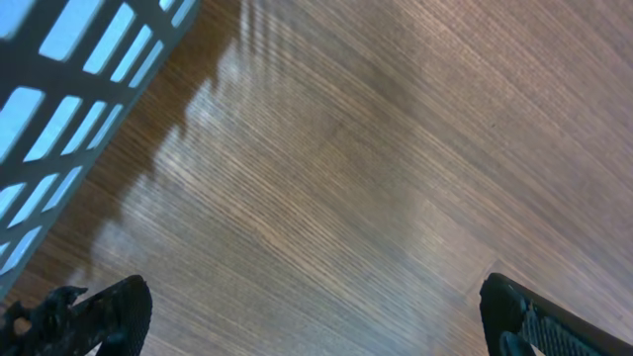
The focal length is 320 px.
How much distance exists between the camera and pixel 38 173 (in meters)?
0.12

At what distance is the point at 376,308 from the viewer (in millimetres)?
240

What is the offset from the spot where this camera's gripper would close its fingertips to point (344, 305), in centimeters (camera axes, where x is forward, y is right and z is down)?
(14.1, 2.1, 5.9)

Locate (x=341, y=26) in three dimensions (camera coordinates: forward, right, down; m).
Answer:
(0.219, 0.016, -0.104)

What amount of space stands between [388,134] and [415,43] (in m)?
0.07

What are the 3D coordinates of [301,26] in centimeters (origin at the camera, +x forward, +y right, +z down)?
(21.5, -1.1, -10.3)

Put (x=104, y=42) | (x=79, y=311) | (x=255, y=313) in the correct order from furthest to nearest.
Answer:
(x=255, y=313) > (x=104, y=42) > (x=79, y=311)

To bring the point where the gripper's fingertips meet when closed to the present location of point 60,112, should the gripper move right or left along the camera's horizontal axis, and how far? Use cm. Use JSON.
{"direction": "left", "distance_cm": 8.8}

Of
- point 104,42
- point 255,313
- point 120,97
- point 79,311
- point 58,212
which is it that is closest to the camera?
point 79,311

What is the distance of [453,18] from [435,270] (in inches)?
7.34

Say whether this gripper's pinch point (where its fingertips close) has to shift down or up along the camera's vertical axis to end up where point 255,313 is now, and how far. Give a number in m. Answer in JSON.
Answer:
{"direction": "down", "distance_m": 0.062}

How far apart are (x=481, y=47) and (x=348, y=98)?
10.7cm

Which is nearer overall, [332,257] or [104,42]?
[104,42]

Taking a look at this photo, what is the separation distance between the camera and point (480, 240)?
0.25 metres

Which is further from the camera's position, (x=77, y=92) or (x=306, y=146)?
(x=306, y=146)

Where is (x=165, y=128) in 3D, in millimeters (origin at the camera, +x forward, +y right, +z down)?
(208, -99, -33)

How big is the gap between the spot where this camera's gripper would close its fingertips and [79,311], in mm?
58

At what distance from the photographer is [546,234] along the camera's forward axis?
0.841 ft

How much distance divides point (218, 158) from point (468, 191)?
18.4 centimetres

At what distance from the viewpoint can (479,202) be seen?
245 mm

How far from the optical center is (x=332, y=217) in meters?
0.23

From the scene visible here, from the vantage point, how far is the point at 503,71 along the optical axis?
0.24 m

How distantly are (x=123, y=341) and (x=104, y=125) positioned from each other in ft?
0.38

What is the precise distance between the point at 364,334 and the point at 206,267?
0.417ft

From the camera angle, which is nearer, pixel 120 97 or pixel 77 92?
pixel 77 92

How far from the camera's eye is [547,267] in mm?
259

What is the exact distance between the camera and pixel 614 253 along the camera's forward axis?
267mm
